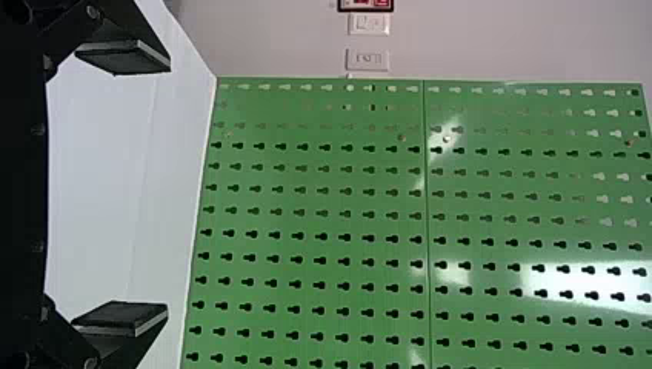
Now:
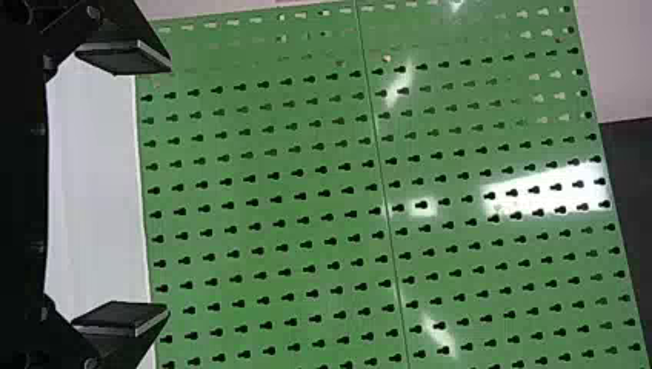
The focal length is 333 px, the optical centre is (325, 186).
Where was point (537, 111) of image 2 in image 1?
[600, 211]
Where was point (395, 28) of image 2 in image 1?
[459, 111]
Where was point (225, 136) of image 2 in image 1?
[281, 190]
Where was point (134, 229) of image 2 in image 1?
[182, 267]
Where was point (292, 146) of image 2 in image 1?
[343, 210]
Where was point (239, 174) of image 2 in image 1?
[288, 229]
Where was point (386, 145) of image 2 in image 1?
[437, 223]
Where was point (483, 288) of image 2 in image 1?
out of view
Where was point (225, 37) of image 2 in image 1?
[295, 99]
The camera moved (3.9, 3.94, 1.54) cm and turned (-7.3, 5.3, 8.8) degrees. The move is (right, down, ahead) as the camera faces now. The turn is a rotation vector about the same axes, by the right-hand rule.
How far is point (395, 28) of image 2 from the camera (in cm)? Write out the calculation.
Same point in image 1: (459, 111)
Lens distortion: small
Without the rotation = (459, 111) rotated by (7.3, -5.3, -8.8) degrees = (413, 50)
Parallax in y = 50 − 28 = 22 px
Pixels from centre = 50 − 186 = -136 px
Depth = (focal length × move down − pixels from centre × move ahead) ÷ parallax = (333 × 3.94 − (-136) × 1.54) ÷ 22 = (1312.02 − (-209.44)) ÷ 22 = 1521.46 ÷ 22 = 69.2 cm
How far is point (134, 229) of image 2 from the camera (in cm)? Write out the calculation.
Same point in image 1: (182, 267)
Lens distortion: small
Without the rotation = (182, 267) rotated by (7.3, -5.3, -8.8) degrees = (160, 249)
Parallax in x = 160 − 134 = 26 px
Pixels from centre = 160 − 325 = -165 px
Depth = (focal length × move right − pixels from centre × move ahead) ÷ parallax = (333 × 3.9 − (-165) × 1.54) ÷ 26 = (1298.7 − (-254.1)) ÷ 26 = 1552.8 ÷ 26 = 59.7 cm
